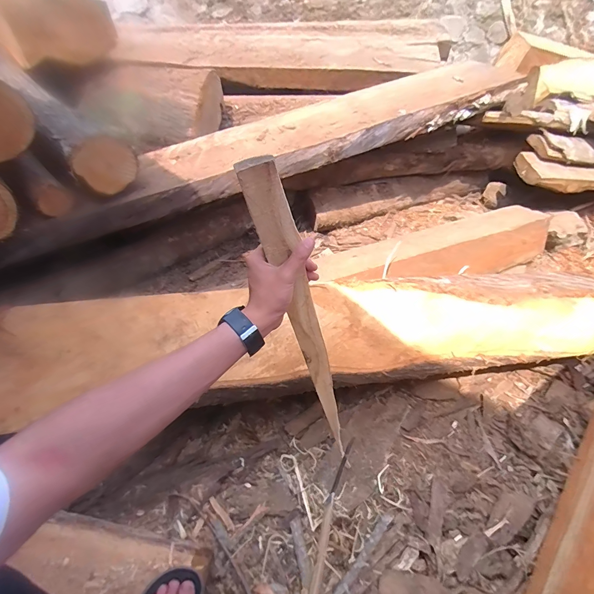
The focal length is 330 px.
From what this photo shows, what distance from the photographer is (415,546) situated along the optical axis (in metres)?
0.75

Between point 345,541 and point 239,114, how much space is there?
1.79m

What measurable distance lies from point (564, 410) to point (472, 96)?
1242 mm

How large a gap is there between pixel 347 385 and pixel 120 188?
93.2 cm

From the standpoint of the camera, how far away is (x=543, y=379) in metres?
1.06

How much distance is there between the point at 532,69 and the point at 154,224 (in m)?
2.48

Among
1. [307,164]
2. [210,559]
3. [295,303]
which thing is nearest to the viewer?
[295,303]

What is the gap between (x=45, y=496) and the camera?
289 millimetres

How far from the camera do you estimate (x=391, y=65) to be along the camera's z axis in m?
1.66

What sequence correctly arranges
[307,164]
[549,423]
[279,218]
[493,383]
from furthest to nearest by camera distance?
[307,164] → [493,383] → [549,423] → [279,218]

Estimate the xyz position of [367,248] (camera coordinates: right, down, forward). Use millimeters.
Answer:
(293, -203, 1365)

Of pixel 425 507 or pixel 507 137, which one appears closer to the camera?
pixel 425 507

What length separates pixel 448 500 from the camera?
81.7 centimetres

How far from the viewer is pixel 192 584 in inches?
21.91

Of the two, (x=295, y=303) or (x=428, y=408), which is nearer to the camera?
(x=295, y=303)

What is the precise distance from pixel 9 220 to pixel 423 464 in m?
1.38

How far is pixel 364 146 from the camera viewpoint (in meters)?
1.31

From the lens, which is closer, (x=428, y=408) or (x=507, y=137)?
(x=428, y=408)

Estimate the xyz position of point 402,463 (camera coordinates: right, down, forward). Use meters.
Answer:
(0.288, 0.453, 0.895)

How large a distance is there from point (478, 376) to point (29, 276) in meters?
1.56

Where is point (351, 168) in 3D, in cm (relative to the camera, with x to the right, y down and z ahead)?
(27.0, -63.0, 161.9)

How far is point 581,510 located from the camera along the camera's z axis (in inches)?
26.72

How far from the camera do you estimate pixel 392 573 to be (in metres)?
0.72
